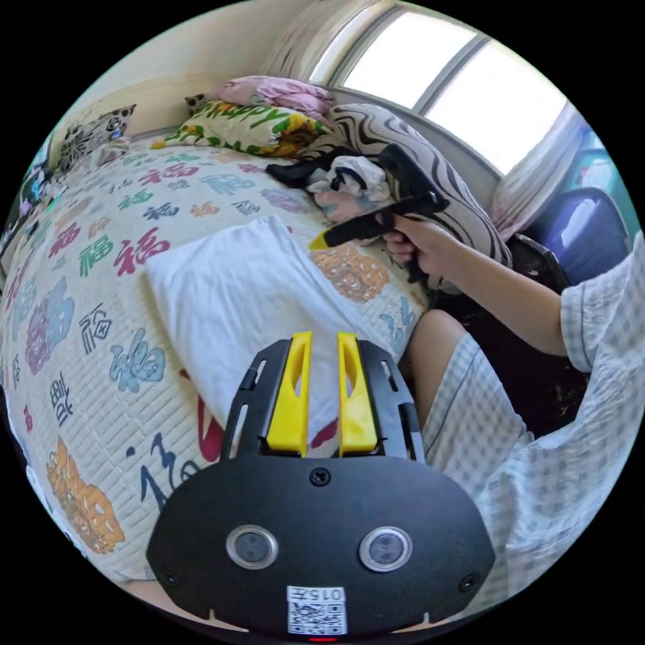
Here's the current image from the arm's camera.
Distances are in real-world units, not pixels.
The straight-line distance between pixel <211, 222> and pixel <295, 216> is 21 cm.
The distance between the lens and pixel <295, 216> is 43 cm.
Pixel <308, 209> has a depth from the camera of 48 cm.
Measured from the camera, pixel <479, 310> is 45 cm away.
In this photo, of pixel <393, 290> and pixel <211, 222>, the one closer to the camera is pixel <211, 222>.
Pixel <353, 259> appears at a camera distance of 43 cm.
